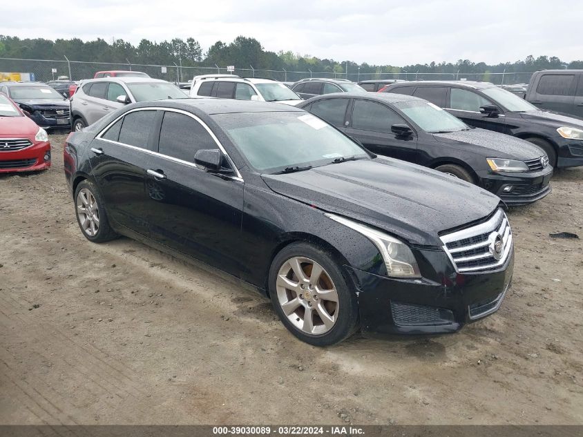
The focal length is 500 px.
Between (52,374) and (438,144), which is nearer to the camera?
(52,374)

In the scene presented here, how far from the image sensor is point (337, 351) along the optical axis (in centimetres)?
358

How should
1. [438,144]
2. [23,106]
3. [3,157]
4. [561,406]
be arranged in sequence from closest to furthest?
[561,406] < [438,144] < [3,157] < [23,106]

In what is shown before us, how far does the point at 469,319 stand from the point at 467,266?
1.16ft

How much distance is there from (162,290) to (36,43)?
6920 centimetres

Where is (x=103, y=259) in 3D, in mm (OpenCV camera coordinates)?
(-1980, 436, 5275)

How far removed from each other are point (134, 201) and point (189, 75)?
32.7 meters

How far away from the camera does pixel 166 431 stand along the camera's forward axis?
2.78 metres

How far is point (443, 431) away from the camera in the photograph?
2790 mm

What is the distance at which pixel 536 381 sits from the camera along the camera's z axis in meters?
3.26

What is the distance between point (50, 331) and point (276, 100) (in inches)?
406

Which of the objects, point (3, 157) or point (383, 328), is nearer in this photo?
point (383, 328)

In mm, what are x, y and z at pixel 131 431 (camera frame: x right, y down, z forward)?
(-886, 1178, 2776)

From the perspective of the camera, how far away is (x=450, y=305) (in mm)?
3232

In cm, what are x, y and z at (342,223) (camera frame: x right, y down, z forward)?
(34, 3, 337)

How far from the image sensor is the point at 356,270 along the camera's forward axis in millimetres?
3252

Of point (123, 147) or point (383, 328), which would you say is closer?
point (383, 328)

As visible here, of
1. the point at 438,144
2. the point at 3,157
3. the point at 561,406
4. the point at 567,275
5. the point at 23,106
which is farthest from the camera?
the point at 23,106

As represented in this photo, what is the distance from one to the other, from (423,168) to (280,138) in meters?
1.38

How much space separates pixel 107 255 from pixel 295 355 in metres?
2.82

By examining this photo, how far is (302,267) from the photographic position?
3.58 metres

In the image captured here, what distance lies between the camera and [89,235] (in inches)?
225

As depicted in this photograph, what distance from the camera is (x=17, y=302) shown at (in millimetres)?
4295
